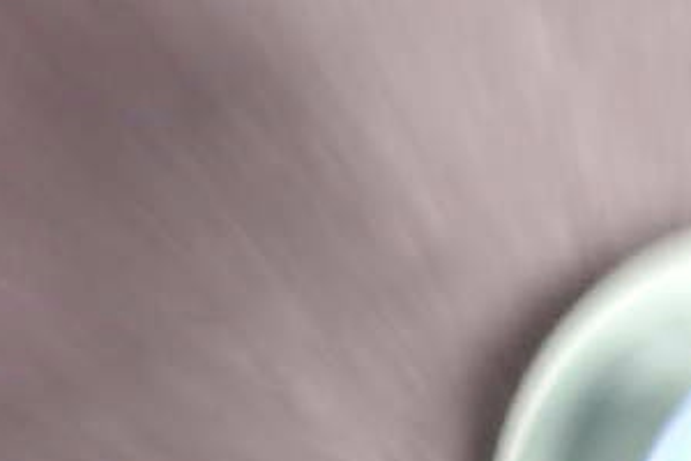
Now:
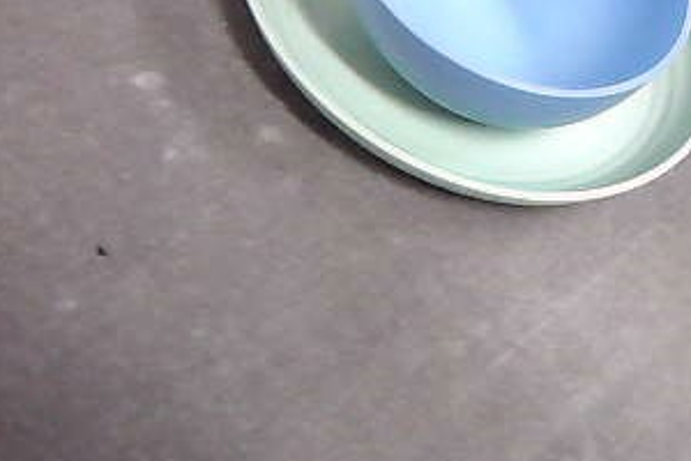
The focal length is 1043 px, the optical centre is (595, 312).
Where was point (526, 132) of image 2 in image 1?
out of view
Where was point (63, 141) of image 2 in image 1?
out of view
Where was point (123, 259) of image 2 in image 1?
out of view
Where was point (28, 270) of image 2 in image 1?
out of view
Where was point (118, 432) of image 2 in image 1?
out of view
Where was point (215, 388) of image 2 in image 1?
out of view
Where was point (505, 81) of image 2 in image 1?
out of view
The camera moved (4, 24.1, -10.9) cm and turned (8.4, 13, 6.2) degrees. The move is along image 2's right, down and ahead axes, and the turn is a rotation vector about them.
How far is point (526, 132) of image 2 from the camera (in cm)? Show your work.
In image 1: out of view, so can't triangulate
Estimated depth ≈ 41.7 cm
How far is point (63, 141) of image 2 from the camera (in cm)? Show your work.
In image 1: out of view, so can't triangulate
Estimated depth ≈ 34.1 cm
